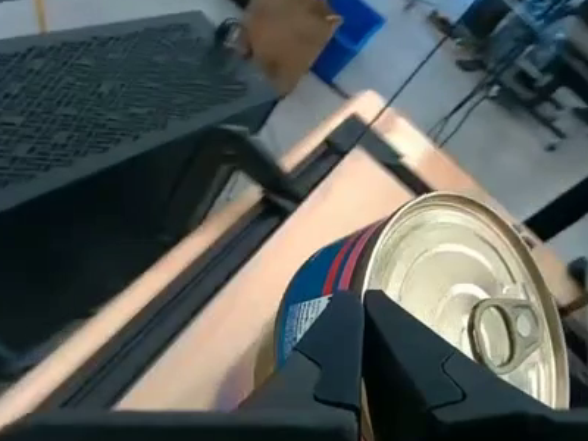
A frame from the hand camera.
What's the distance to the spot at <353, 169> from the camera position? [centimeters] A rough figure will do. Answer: 33cm
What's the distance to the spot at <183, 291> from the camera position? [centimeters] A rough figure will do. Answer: 24cm
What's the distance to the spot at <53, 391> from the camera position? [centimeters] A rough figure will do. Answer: 20cm
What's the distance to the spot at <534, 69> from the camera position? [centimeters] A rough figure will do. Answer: 68cm
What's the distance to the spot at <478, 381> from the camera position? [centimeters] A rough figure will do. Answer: 6cm
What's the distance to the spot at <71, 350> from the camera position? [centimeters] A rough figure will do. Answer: 22cm
